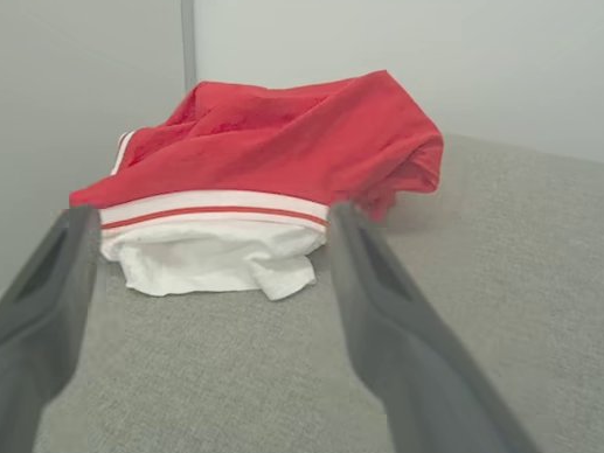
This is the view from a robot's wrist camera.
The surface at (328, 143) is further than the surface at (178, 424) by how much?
0.078 metres
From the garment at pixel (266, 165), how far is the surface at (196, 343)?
0.111 metres
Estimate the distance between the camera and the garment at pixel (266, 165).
0.340 metres
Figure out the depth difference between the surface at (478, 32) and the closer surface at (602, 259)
0.343 metres
